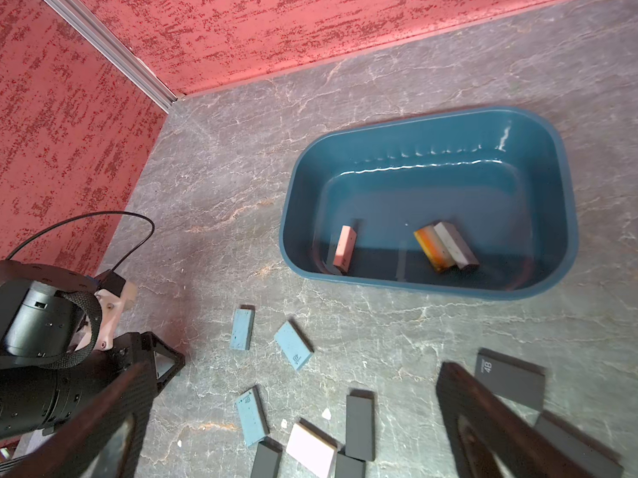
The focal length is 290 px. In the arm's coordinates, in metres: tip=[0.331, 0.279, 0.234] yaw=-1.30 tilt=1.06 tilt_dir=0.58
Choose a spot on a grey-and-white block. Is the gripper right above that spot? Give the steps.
Grey-and-white block: at (455, 246)
Where the gripper would land: (409, 391)
Offset right in the picture ≈ 0.064 m
Offset up in the picture ≈ 0.109 m
Picture right, in the arm's axes = (cos(yaw), sin(yaw)) = (cos(-1.30), sin(-1.30)) = (0.267, -0.964)
Picture up, in the arm's axes = (-sin(yaw), cos(yaw)) = (0.964, 0.267)
Move = offset right × picture right + offset up × picture up = 0.064 × (0.267, -0.964) + 0.109 × (0.964, 0.267) = (0.122, -0.033) m
Target = tip + move = (0.331, 0.279) + (0.122, -0.033) = (0.453, 0.246) m
Length of the move = √(0.122² + (-0.033)²) = 0.126 m
Lined up (within 0.02 m)? 0.126 ≥ 0.02, so no
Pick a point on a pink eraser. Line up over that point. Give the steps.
Pink eraser: at (343, 246)
Where the gripper would land: (409, 391)
Offset right in the picture ≈ -0.041 m
Offset up in the picture ≈ 0.129 m
Picture right, in the arm's axes = (cos(yaw), sin(yaw)) = (cos(-1.30), sin(-1.30)) = (0.267, -0.964)
Picture up, in the arm's axes = (-sin(yaw), cos(yaw)) = (0.964, 0.267)
Move = offset right × picture right + offset up × picture up = -0.041 × (0.267, -0.964) + 0.129 × (0.964, 0.267) = (0.113, 0.074) m
Target = tip + move = (0.331, 0.279) + (0.113, 0.074) = (0.444, 0.353) m
Length of the move = √(0.113² + 0.074²) = 0.135 m
Lined up already (within 0.02 m)? 0.135 ≥ 0.02, so no
